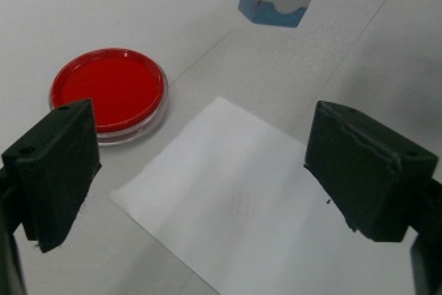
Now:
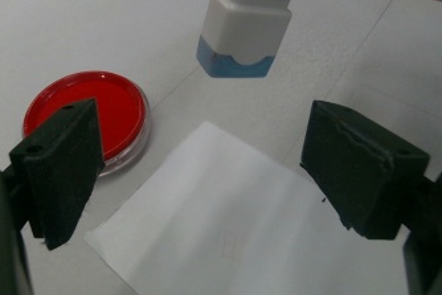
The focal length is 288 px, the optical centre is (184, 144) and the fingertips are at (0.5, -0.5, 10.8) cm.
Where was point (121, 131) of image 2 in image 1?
[141, 103]
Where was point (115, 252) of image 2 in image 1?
[140, 208]
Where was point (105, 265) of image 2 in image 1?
[131, 219]
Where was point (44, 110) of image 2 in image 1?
[69, 81]
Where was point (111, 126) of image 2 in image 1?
[132, 98]
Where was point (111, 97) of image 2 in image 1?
[132, 72]
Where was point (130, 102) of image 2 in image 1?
[149, 78]
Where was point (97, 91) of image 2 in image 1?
[119, 67]
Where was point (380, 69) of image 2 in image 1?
[379, 55]
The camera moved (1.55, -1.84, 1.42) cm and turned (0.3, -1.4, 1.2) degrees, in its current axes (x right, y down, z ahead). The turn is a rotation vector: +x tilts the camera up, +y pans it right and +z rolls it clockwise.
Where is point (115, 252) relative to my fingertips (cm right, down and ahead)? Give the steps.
Match in image 1: (140, 208)
Lens distortion: small
Corrected for the turn = (140, 208) rotated by (-0.3, 1.4, -1.2) degrees = (148, 210)
Parallax in y = 210 - 252 = -42 px
Pixels from centre = 210 - 144 = 66 px
Depth = (focal length * move down - pixels from centre * move ahead) / parallax = (288 * (-1.84) - 66 * 1.42) / (-42) = (-529.92 - 93.72) / (-42) = -623.64 / (-42) = 14.8 cm
Right of the camera = (x - centre x) * depth / focal length = (115 - 184) * 14.8 / 288 = -3.5 cm
Down from the camera = (y - centre y) * depth / focal length = (252 - 144) * 14.8 / 288 = 5.6 cm
From the fingertips = (right, down, depth) - fingertips = (-3.5, 5.6, 14.8) - (0.5, -0.5, 10.8) = (-4.0, 6.1, 4.0) cm
If I closed now, would that point be between the fingertips? no
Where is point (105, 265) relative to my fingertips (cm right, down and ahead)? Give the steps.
Match in image 1: (131, 219)
Lens distortion: small
Corrected for the turn = (131, 219) rotated by (-0.3, 1.4, -1.2) degrees = (140, 221)
Parallax in y = 221 - 265 = -44 px
Pixels from centre = 221 - 144 = 77 px
Depth = (focal length * move down - pixels from centre * move ahead) / parallax = (288 * (-1.84) - 77 * 1.42) / (-44) = (-529.92 - 109.34) / (-44) = -639.26 / (-44) = 14.5 cm
Right of the camera = (x - centre x) * depth / focal length = (105 - 184) * 14.5 / 288 = -4.0 cm
Down from the camera = (y - centre y) * depth / focal length = (265 - 144) * 14.5 / 288 = 6.1 cm
From the fingertips = (right, down, depth) - fingertips = (-4.0, 6.1, 14.5) - (0.5, -0.5, 10.8) = (-4.5, 6.6, 3.7) cm
If I closed now, would that point be between the fingertips? no
